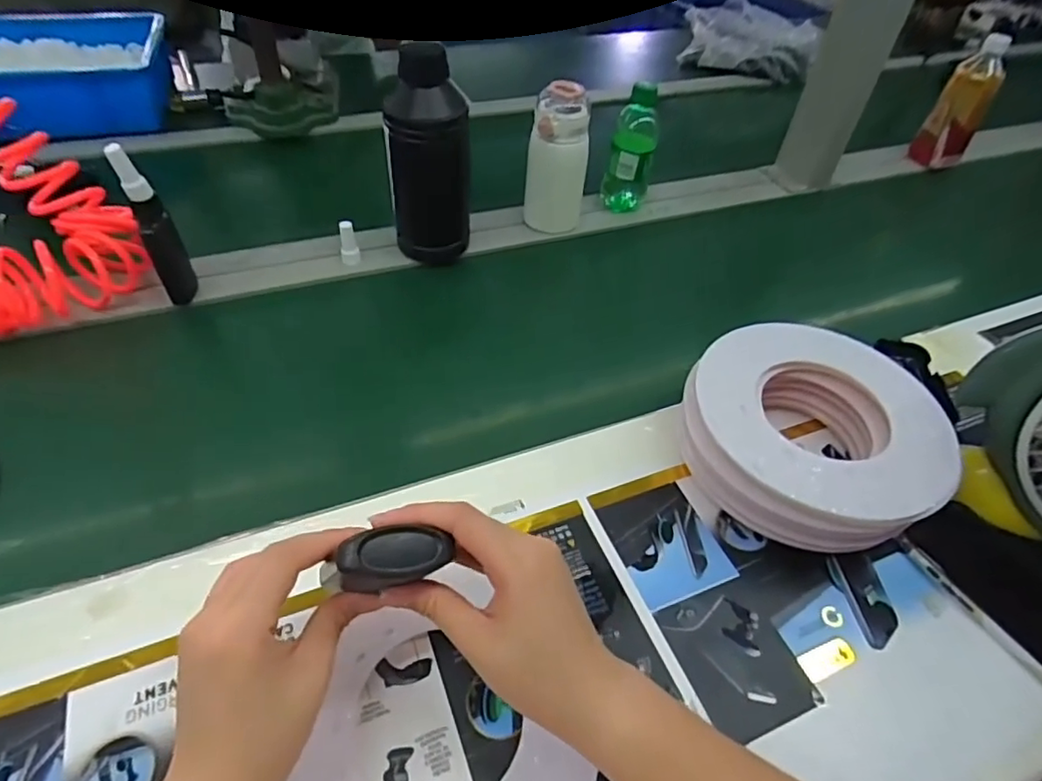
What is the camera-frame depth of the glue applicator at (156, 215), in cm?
57.0
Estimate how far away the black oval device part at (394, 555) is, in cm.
27.8
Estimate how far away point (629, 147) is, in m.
0.739
